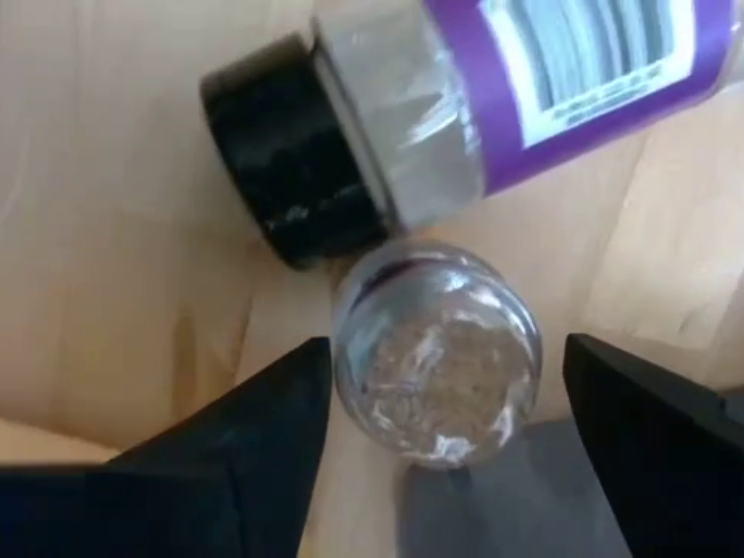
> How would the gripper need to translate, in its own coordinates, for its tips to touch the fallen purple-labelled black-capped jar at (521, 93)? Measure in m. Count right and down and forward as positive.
0.011, -0.055, -0.006
